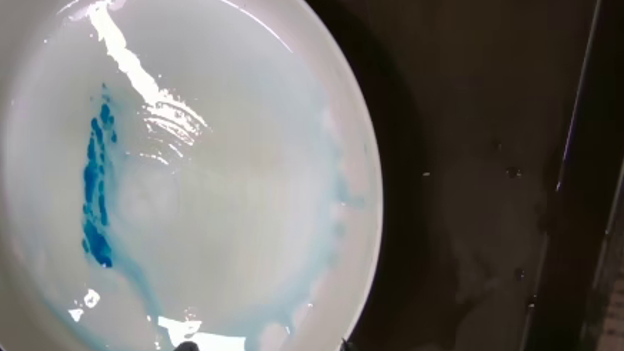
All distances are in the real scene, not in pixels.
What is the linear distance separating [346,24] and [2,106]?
0.15 metres

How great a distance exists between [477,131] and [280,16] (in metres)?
0.07

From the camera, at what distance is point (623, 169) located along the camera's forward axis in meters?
0.14

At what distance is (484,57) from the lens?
0.15m

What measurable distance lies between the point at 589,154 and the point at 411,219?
5.5cm

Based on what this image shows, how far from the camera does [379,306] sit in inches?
6.51

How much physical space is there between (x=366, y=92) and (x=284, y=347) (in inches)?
3.82

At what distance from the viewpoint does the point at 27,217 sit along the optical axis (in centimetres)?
19.5

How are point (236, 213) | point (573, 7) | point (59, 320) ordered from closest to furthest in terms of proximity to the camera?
1. point (573, 7)
2. point (236, 213)
3. point (59, 320)

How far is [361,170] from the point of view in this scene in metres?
0.15

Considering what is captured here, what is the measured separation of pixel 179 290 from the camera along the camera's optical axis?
0.594 ft

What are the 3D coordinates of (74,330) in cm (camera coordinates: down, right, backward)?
(7.0, -10.6, -19.6)

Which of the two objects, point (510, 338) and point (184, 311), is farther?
point (184, 311)

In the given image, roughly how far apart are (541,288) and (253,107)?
4.43 inches

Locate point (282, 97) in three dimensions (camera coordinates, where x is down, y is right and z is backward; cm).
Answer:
(-2.7, -1.1, -16.3)

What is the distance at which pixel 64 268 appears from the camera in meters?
0.19

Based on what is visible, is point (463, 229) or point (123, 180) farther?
point (123, 180)

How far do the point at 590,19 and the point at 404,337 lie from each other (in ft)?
0.38

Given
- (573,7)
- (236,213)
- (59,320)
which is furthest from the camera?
(59,320)

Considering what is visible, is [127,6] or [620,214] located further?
[127,6]

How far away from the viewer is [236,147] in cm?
16.9

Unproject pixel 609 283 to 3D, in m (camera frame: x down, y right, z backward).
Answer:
(0.033, 0.090, -0.148)

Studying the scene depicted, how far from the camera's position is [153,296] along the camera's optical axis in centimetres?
18.5
